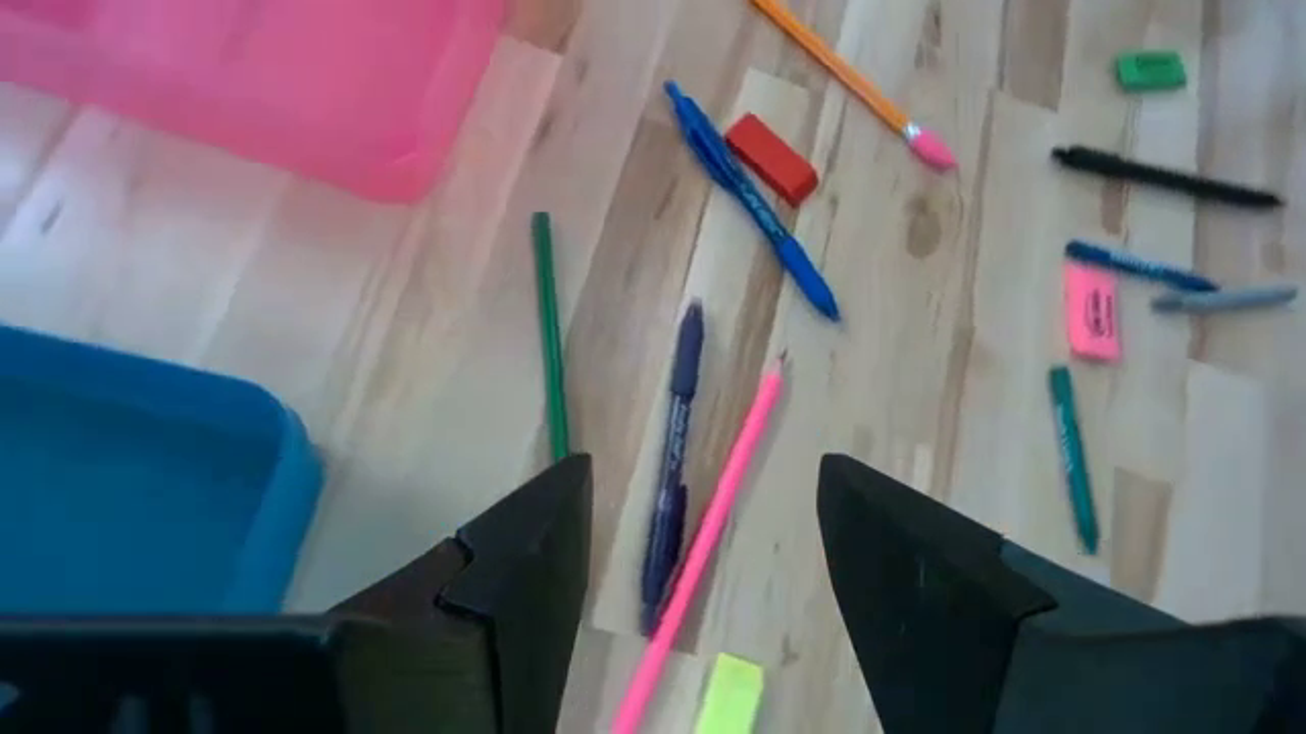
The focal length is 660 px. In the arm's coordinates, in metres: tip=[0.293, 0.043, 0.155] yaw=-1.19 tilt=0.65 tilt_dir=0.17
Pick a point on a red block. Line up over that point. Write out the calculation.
Red block: at (774, 155)
Spot straight below the gripper: (619, 533)
Error right in the image ≈ 0.073 m
Error up in the image ≈ 0.180 m
Image right, in the arm's axes = (cos(yaw), sin(yaw)) = (cos(-1.19), sin(-1.19)) = (0.372, -0.928)
Image up, in the arm's axes = (-sin(yaw), cos(yaw)) = (0.928, 0.372)
Move = error right * image right + error up * image up = 0.073 * (0.372, -0.928) + 0.180 * (0.928, 0.372) = (0.194, -0.001) m
Goal = tip + move = (0.293, 0.043) + (0.194, -0.001) = (0.487, 0.042) m
Length of the move = sqrt(0.194^2 + (-0.001)^2) = 0.194 m
Already lined up (within 0.02 m)? 0.194 >= 0.02, so no
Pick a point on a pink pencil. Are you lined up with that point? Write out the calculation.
Pink pencil: at (725, 492)
Spot straight below the gripper: (619, 533)
Error right in the image ≈ 0.044 m
Error up in the image ≈ 0.017 m
Image right, in the arm's axes = (cos(yaw), sin(yaw)) = (cos(-1.19), sin(-1.19)) = (0.372, -0.928)
Image up, in the arm's axes = (-sin(yaw), cos(yaw)) = (0.928, 0.372)
Move = error right * image right + error up * image up = 0.044 * (0.372, -0.928) + 0.017 * (0.928, 0.372) = (0.032, -0.035) m
Goal = tip + move = (0.293, 0.043) + (0.032, -0.035) = (0.325, 0.008) m
Length of the move = sqrt(0.032^2 + (-0.035)^2) = 0.047 m
Lined up (within 0.02 m)? 0.047 >= 0.02, so no
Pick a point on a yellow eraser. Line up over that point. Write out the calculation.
Yellow eraser: at (725, 696)
Spot straight below the gripper: (619, 533)
Error right in the image ≈ 0.043 m
Error up in the image ≈ -0.064 m
Image right, in the arm's axes = (cos(yaw), sin(yaw)) = (cos(-1.19), sin(-1.19)) = (0.372, -0.928)
Image up, in the arm's axes = (-sin(yaw), cos(yaw)) = (0.928, 0.372)
Move = error right * image right + error up * image up = 0.043 * (0.372, -0.928) + (-0.064) * (0.928, 0.372) = (-0.043, -0.064) m
Goal = tip + move = (0.293, 0.043) + (-0.043, -0.064) = (0.250, -0.021) m
Length of the move = sqrt((-0.043)^2 + (-0.064)^2) = 0.077 m
Already lined up (within 0.02 m)? 0.077 >= 0.02, so no
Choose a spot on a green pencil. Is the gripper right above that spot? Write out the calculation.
Green pencil: at (547, 337)
Spot straight below the gripper: (619, 533)
Error right in the image ≈ -0.033 m
Error up in the image ≈ 0.082 m
Image right, in the arm's axes = (cos(yaw), sin(yaw)) = (cos(-1.19), sin(-1.19)) = (0.372, -0.928)
Image up, in the arm's axes = (-sin(yaw), cos(yaw)) = (0.928, 0.372)
Move = error right * image right + error up * image up = -0.033 * (0.372, -0.928) + 0.082 * (0.928, 0.372) = (0.064, 0.061) m
Goal = tip + move = (0.293, 0.043) + (0.064, 0.061) = (0.357, 0.104) m
Length of the move = sqrt(0.064^2 + 0.061^2) = 0.088 m
Lined up (within 0.02 m)? 0.088 >= 0.02, so no
